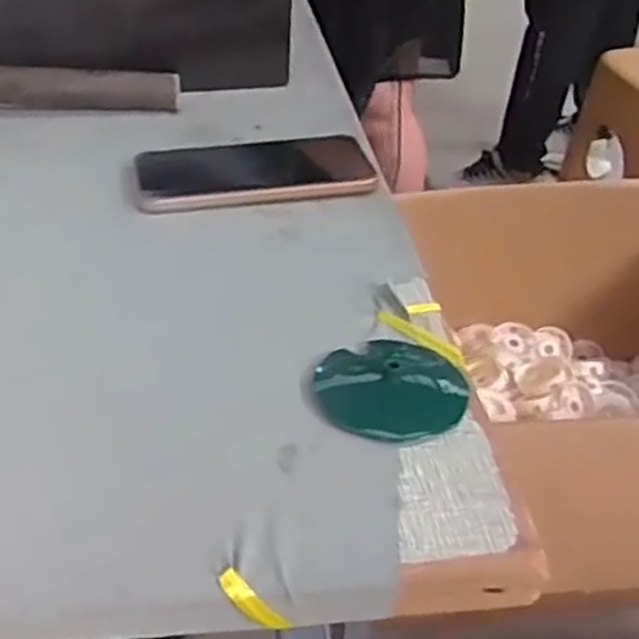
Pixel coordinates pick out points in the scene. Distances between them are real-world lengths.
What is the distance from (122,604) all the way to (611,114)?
136.1 cm

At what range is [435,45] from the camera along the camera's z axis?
4.349 ft

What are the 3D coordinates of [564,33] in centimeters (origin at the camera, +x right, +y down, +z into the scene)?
(46.7, -54.6, 169.7)

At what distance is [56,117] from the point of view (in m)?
0.668

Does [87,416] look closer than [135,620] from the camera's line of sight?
No

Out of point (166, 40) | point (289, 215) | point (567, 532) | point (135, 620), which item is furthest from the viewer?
point (567, 532)

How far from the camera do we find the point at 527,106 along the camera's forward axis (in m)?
1.777

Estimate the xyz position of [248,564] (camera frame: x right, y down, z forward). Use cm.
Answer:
(-2.9, 9.8, 33.4)

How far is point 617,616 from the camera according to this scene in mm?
1092

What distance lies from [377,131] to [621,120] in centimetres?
41.1

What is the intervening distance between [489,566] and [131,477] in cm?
16.7

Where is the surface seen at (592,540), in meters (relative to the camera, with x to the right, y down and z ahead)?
(0.438, 0.358, 1.377)

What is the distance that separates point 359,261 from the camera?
51.7 centimetres

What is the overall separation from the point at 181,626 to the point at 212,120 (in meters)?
0.465

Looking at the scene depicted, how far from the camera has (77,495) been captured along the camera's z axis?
384 millimetres

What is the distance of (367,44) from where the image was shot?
3.949 feet

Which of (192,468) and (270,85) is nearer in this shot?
(192,468)

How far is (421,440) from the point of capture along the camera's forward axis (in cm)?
40.4

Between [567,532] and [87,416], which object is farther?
[567,532]

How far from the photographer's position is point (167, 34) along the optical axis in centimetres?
73.0

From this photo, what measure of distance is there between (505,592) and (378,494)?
66 mm

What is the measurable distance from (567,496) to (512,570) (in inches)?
41.86

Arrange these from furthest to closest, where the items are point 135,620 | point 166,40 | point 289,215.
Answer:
1. point 166,40
2. point 289,215
3. point 135,620
